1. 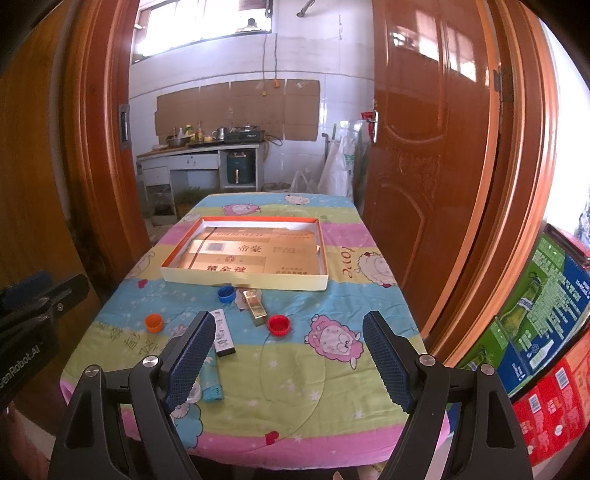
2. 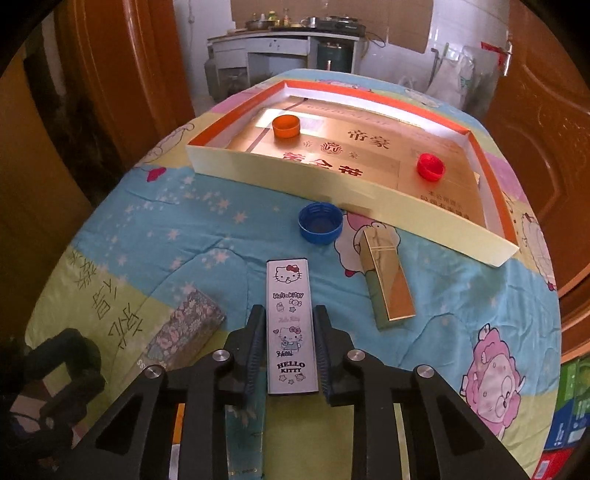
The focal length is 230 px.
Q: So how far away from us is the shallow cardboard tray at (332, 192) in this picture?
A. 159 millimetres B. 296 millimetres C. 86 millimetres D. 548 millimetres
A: A. 159 millimetres
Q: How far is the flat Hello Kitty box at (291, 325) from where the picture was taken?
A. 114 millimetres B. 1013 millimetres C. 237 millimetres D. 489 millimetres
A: A. 114 millimetres
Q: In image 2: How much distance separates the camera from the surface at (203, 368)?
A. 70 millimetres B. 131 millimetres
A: A. 70 millimetres
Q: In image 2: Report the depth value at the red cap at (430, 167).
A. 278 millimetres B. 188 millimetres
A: B. 188 millimetres
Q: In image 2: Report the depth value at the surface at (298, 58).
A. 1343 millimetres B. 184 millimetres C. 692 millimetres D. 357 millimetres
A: A. 1343 millimetres
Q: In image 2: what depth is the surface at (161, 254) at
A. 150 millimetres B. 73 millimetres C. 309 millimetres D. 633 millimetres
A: A. 150 millimetres
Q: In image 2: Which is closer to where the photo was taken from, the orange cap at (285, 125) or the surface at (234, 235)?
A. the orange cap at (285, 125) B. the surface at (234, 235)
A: B. the surface at (234, 235)
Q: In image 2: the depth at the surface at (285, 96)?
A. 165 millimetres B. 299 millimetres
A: B. 299 millimetres
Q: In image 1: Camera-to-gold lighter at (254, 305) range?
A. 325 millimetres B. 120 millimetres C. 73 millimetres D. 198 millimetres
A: A. 325 millimetres
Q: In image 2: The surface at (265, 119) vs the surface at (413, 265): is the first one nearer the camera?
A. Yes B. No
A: B. No
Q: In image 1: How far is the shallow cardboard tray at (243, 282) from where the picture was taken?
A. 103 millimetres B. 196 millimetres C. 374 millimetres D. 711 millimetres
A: C. 374 millimetres
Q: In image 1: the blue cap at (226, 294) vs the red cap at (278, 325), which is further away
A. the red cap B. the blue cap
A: B. the blue cap
